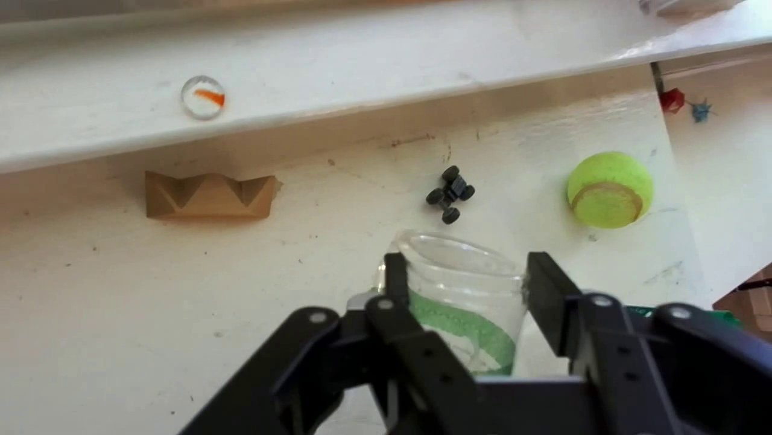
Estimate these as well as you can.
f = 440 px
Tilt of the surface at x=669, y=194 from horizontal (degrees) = 0
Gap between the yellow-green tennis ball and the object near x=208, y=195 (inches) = 9.3
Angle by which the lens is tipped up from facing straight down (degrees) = 27
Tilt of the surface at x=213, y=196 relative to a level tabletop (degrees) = 4
